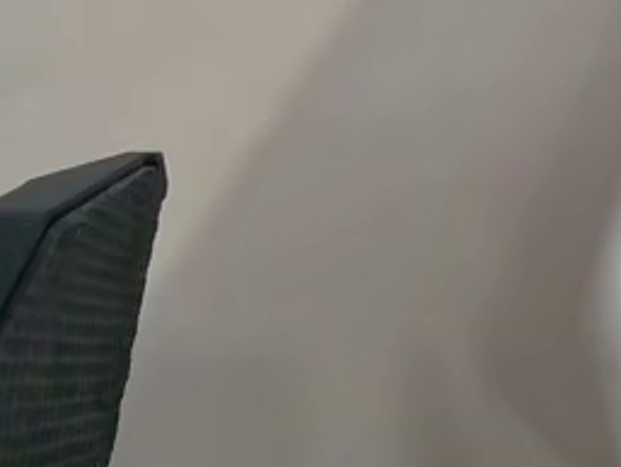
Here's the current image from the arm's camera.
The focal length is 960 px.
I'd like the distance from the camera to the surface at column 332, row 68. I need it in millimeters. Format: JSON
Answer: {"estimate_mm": 419}
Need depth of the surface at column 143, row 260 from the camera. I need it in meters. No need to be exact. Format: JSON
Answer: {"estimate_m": 0.10}
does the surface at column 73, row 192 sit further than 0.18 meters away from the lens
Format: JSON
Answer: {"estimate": false}
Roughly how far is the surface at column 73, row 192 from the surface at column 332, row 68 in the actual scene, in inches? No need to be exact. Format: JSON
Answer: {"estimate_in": 13}
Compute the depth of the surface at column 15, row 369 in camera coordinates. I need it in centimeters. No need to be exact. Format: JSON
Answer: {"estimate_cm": 7}
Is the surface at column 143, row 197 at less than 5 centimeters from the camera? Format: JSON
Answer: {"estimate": false}
